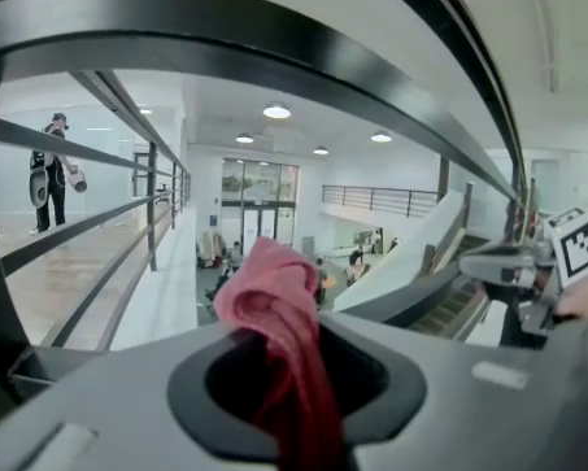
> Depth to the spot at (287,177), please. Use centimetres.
817.7 centimetres.
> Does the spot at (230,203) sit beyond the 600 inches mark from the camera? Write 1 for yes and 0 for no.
0
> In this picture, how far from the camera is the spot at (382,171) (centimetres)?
610.6 centimetres.
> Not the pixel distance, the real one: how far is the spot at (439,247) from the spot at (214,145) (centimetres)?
721.3 centimetres.
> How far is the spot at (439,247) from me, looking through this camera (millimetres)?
3311 millimetres.
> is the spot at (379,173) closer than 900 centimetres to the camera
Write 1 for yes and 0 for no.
1
